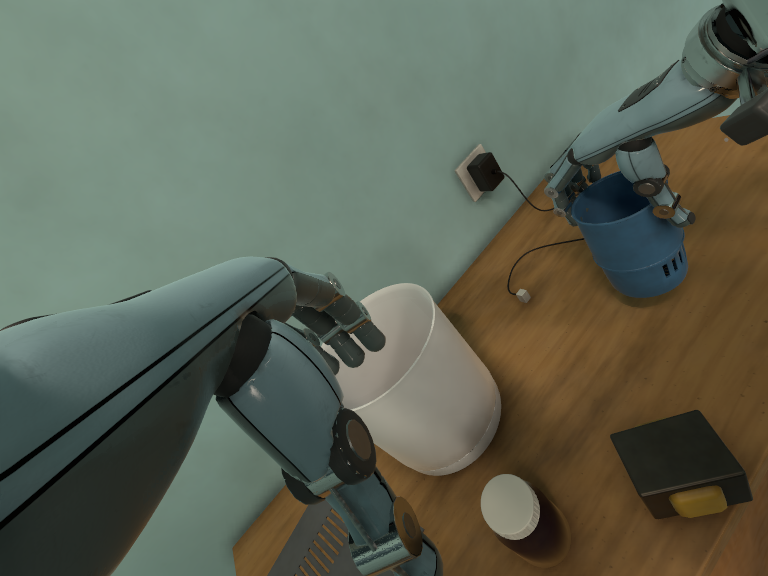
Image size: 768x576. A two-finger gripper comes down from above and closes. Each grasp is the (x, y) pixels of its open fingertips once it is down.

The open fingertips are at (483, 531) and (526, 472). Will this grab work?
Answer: Yes

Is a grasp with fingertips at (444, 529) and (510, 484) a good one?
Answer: No

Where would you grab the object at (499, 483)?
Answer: [[497, 554], [544, 479]]

